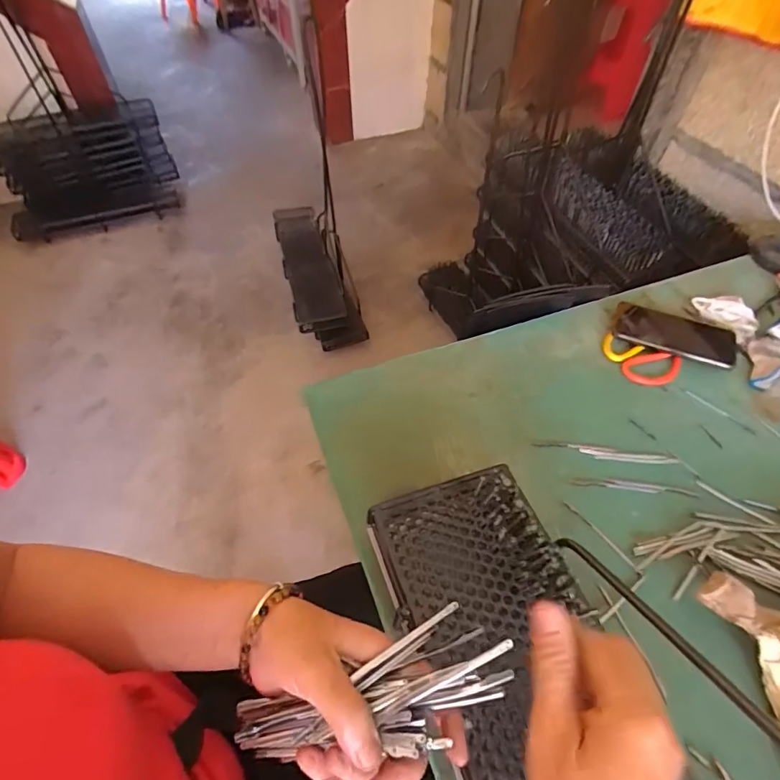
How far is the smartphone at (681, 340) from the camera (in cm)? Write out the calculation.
Edge pixels: (612, 318), (737, 352)
Actual size parallel to the image plane ~ 18.7 cm
Size in the image = sqrt((737 - 612)**2 + (352 - 318)**2) = 130 px
Focal length ~ 440 px
Depth = focal length * actual size / size in the image = 440 * 18.7 / 130 = 63.3 cm
